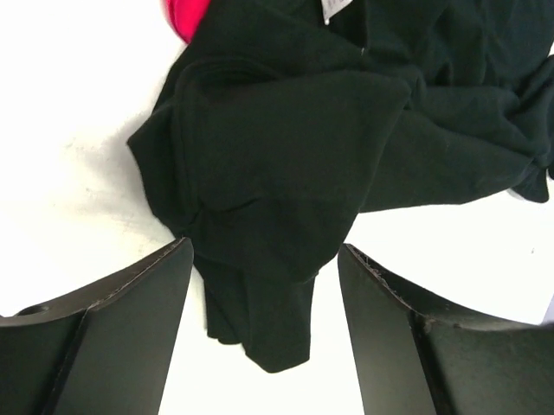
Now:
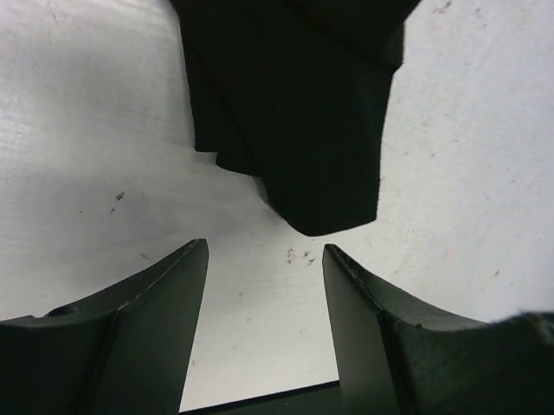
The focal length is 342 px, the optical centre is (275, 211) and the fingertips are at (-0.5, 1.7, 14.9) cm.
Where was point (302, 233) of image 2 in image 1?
[267, 372]
